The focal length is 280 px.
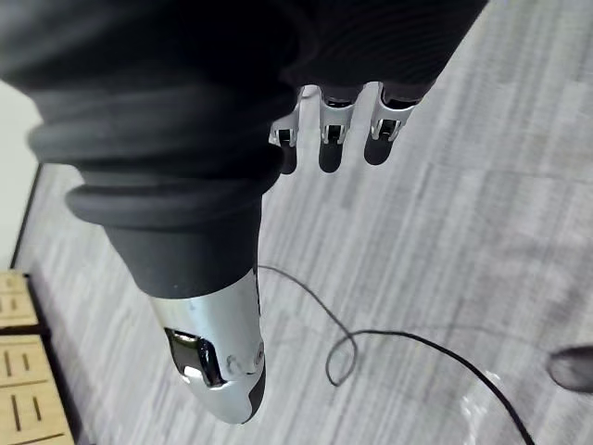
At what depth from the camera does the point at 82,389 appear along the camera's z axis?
63.19 inches

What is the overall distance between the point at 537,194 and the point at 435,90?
35.2 centimetres

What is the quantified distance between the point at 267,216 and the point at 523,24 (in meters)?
0.83

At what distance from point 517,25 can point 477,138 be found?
11.36 inches

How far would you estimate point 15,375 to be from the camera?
1633mm

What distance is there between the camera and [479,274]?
0.56m

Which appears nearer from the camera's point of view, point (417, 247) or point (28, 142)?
point (28, 142)

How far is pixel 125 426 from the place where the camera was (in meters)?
1.21

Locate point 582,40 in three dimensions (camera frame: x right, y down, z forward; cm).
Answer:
(60.7, -39.9, 55.1)

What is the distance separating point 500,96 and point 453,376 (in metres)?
0.61

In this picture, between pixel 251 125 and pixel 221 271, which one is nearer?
pixel 251 125

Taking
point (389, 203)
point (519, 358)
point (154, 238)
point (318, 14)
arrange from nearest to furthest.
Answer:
1. point (318, 14)
2. point (154, 238)
3. point (519, 358)
4. point (389, 203)

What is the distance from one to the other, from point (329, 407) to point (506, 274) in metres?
0.49

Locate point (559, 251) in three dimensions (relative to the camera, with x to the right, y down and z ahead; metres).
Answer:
(0.492, 0.033, 0.504)

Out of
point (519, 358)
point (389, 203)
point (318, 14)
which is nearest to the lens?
point (318, 14)

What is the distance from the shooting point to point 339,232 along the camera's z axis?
30.69 inches

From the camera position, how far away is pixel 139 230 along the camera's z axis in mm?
69

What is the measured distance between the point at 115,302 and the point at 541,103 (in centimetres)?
198.1

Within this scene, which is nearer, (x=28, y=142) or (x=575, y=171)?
(x=28, y=142)

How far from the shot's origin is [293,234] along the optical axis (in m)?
0.89

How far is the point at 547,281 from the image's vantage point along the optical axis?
19.80 inches

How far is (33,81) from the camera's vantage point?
0.04 m

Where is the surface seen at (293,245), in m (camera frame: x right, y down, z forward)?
(0.014, 0.037, 0.877)
